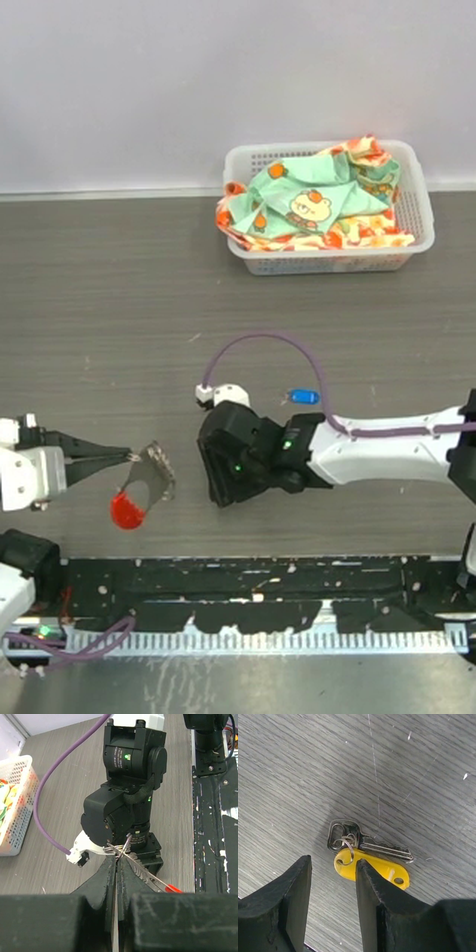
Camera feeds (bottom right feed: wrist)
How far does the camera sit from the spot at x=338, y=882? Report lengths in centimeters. Somewhere near 16.5 cm.
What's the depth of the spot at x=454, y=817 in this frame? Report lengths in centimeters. About 13.2 cm.
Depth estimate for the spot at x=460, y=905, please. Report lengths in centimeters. Maybe 3.6 cm.
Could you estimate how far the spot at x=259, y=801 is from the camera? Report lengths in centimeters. Its depth is about 15.6 cm.
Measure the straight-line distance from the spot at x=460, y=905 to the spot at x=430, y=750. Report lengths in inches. 4.1 in or so.
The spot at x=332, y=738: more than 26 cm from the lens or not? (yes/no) no
